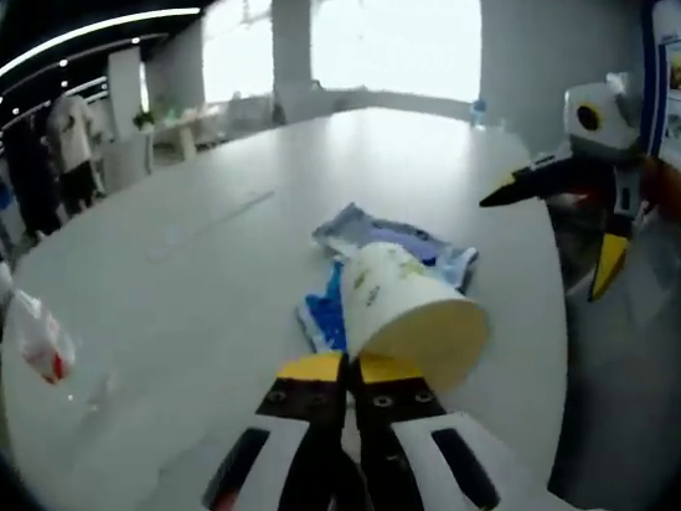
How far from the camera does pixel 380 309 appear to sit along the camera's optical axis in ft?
0.336

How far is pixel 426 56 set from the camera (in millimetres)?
1672

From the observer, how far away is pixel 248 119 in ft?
7.770

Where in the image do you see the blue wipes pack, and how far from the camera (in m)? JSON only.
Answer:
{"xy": [328, 316], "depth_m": 0.262}

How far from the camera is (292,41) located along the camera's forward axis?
85.96 inches

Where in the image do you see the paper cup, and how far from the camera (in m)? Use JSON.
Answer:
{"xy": [413, 309], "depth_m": 0.091}

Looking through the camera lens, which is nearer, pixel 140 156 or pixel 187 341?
pixel 187 341

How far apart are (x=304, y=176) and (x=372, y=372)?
56.9 cm

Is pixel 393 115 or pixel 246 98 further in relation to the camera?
pixel 246 98

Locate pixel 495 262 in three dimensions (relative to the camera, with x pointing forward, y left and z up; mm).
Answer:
(332, -222, -13)

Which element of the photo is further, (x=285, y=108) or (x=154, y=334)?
(x=285, y=108)

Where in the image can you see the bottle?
(39, 344)

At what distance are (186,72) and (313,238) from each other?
506.5cm

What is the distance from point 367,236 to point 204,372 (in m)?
0.273

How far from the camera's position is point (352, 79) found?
2.150m

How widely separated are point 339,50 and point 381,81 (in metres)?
0.580

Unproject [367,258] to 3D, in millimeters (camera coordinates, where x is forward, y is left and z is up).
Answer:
(150, -16, -2)

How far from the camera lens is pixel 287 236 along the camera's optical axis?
40.0 cm

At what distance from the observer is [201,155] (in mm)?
871

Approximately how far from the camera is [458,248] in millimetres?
331
